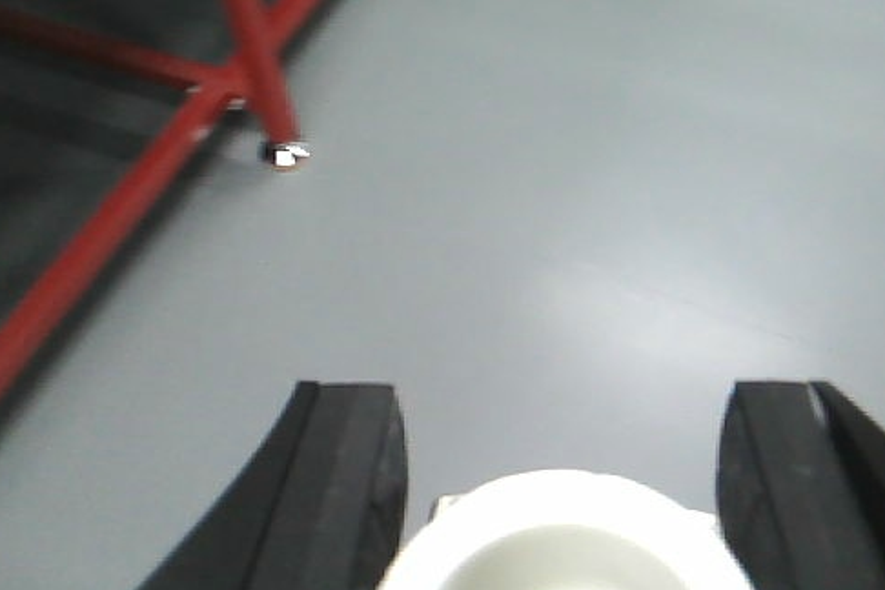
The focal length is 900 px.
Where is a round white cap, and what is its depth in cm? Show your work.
Position in the image: (572, 569)
Opposite edges: (390, 569), (742, 569)
Apparent size = 742 − 390 = 352 px
Real size ≈ 3.9 cm
Distance from the camera = focal length × real size ÷ apparent size = 900 × 3.9 ÷ 352 = 10.0 cm
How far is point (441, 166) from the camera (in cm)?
155.0
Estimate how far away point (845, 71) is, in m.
1.729
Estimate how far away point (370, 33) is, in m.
1.783
